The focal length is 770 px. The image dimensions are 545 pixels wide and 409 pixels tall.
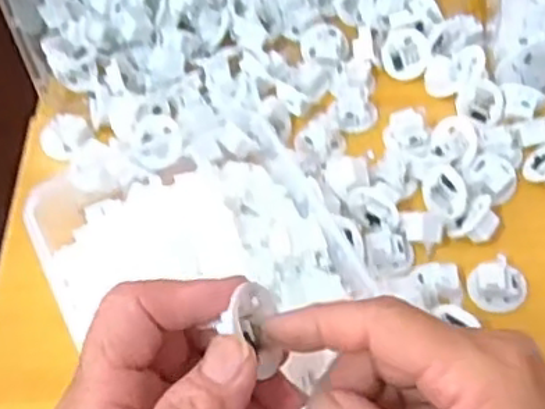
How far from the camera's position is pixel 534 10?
0.49 metres

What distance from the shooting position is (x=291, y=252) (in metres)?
0.42

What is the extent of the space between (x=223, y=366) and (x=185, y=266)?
0.17 metres

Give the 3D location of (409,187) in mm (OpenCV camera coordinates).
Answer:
(85, -11, 474)

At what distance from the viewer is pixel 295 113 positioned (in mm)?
502

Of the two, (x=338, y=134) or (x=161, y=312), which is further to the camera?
(x=338, y=134)

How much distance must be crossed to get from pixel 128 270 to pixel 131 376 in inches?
6.81

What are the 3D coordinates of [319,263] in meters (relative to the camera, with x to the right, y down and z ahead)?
(0.026, 0.033, 0.428)

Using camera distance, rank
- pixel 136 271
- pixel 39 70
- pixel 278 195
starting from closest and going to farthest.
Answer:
pixel 136 271
pixel 278 195
pixel 39 70

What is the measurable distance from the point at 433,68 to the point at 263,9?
127mm

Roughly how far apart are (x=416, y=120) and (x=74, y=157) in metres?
0.22

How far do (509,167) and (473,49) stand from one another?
0.317 ft

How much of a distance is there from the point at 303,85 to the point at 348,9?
0.07 metres

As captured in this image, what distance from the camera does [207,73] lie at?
519 mm

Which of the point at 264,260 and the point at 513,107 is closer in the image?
the point at 264,260

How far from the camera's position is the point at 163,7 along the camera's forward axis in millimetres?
528

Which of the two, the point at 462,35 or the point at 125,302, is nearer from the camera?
the point at 125,302

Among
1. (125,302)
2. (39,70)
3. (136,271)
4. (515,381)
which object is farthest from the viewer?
(39,70)

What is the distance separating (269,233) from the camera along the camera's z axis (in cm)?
43.2

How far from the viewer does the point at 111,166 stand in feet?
1.58

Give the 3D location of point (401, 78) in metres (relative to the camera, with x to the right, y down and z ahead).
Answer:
(0.088, -0.085, 0.528)

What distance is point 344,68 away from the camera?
52.7cm

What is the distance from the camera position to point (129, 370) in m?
0.24
